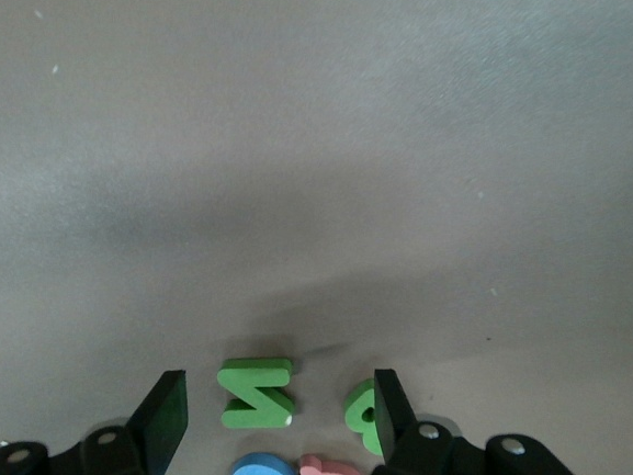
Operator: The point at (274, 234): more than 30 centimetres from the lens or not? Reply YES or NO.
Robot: NO
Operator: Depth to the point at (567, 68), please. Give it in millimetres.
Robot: Close to 161 millimetres.
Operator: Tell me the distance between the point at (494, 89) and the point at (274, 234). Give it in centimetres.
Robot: The distance is about 10.3 centimetres.
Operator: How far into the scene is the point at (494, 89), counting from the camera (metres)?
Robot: About 0.163 metres.
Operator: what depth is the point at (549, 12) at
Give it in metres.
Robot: The camera is 0.157 metres from the point at (549, 12).
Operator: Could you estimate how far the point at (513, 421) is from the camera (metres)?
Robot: That's 0.195 metres.
